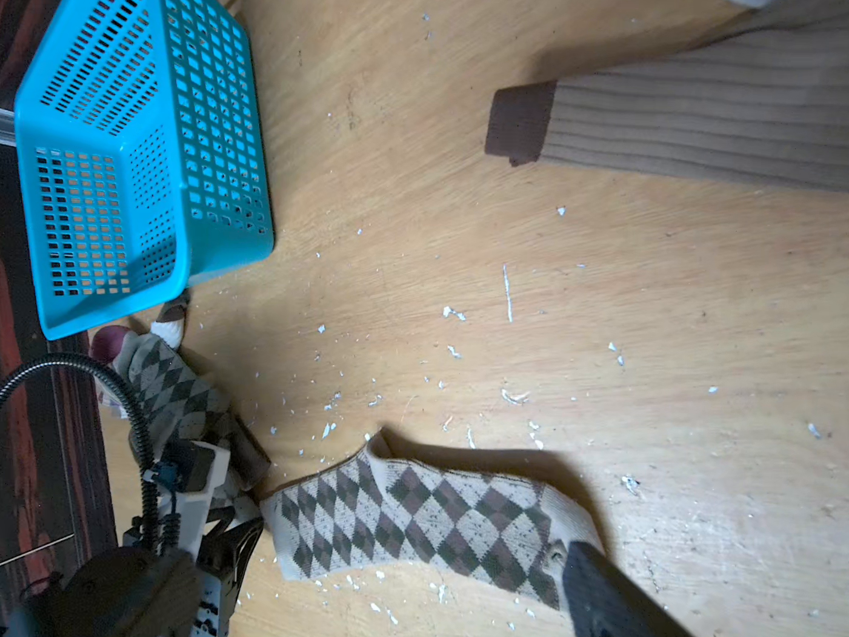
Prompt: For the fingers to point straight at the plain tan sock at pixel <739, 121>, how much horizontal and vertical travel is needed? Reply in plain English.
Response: You'd go 15.4 cm right and 8.7 cm up.

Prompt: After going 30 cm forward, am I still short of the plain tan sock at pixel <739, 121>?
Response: no

